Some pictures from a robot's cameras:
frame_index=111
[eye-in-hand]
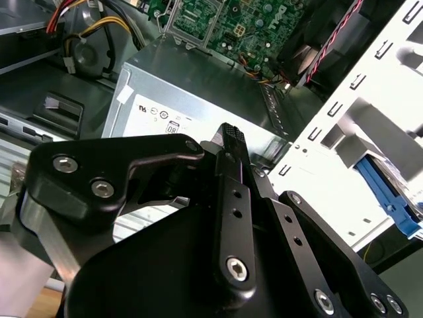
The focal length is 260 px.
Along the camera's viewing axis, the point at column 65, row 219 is 68 mm out.
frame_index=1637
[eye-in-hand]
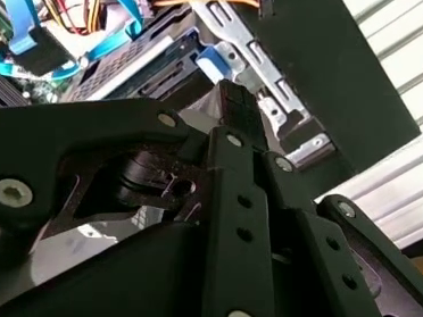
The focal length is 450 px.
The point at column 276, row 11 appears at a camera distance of 176 mm.
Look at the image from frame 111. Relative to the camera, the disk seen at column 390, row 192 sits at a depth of 297 mm.
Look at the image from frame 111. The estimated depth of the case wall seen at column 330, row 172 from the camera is 421 mm.
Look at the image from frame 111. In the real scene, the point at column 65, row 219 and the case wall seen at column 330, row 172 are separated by 423 mm, point to point.
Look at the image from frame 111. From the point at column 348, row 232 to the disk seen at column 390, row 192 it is 228 mm.
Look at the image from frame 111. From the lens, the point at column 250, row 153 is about 221 mm away.
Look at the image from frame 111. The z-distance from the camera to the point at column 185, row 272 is 66 mm.
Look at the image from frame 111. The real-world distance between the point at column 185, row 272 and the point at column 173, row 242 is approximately 10 mm.
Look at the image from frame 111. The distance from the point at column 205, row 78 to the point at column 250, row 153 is 80 mm.
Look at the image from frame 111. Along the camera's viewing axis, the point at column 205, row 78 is 238 mm out.
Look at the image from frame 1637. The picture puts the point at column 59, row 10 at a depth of 269 mm.
